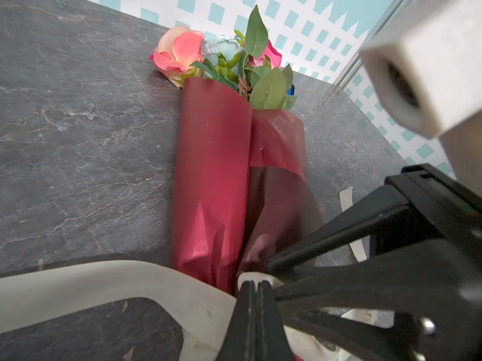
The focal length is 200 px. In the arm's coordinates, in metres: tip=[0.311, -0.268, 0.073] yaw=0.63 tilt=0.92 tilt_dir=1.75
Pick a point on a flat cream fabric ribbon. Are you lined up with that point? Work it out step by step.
Flat cream fabric ribbon: at (86, 284)
Going straight down, the gripper lands at: (224, 285)
Gap right in the image ≈ -0.070 m
Gap up in the image ≈ 0.002 m
Image right, in the arm's axes = (cos(yaw), sin(yaw)) = (cos(0.63), sin(0.63)) = (0.808, 0.589)
Image up, in the arm's axes = (-sin(yaw), cos(yaw)) = (-0.589, 0.808)
Move = gap right × image right + gap up × image up = -0.070 × (0.808, 0.589) + 0.002 × (-0.589, 0.808) = (-0.058, -0.040) m
Goal = tip + move = (0.311, -0.268) + (-0.058, -0.040) = (0.253, -0.308) m
Length of the move = √((-0.058)² + (-0.040)²) = 0.070 m
Lined up (within 0.02 m)? 0.070 ≥ 0.02, so no
